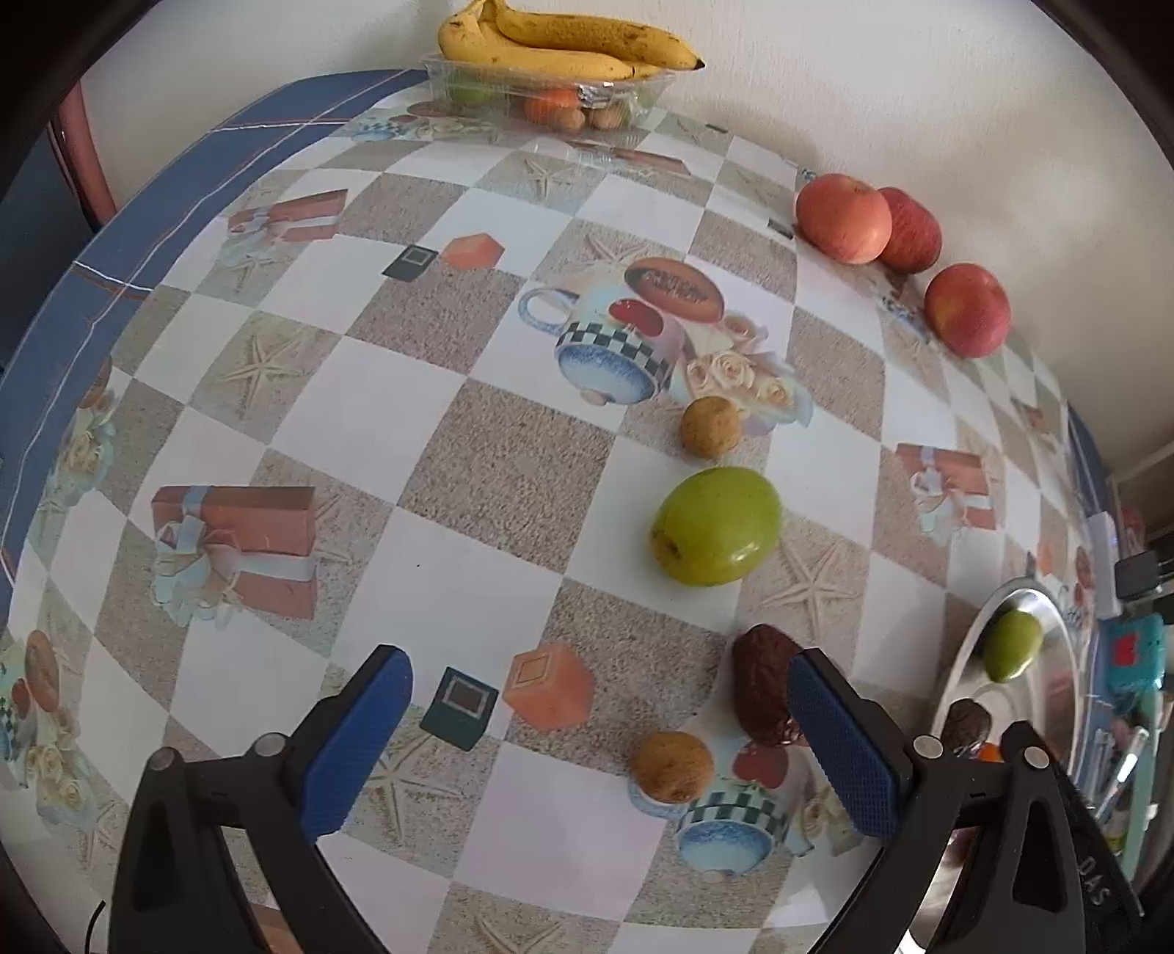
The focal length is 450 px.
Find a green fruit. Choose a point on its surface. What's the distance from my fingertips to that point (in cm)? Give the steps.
Where the fingertips would meet: pixel (593, 633), depth ≈ 13.1 cm
Green fruit: pixel (719, 521), depth ≈ 13.4 cm
Ahead = object depth - fingertip depth = 13.4 - 13.1 = 0.3 cm
Right of the fingertips ≈ 3.8 cm
Down from the fingertips ≈ -3.3 cm
Distance = √(ahead² + right² + down²) = √(0.3² + 3.8² + (-3.3)²) = 5.0 cm
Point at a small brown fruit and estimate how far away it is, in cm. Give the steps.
Position in the image: (711, 422)
Opposite edges: (680, 427), (741, 427)
Apparent size = 741 - 680 = 61 px
Real size ≈ 2.3 cm
Distance from the camera = focal length × real size / apparent size = 450 × 2.3 / 61 = 17.0 cm
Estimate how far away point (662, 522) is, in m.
0.141
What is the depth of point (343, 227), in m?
0.183
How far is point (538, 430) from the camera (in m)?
0.169
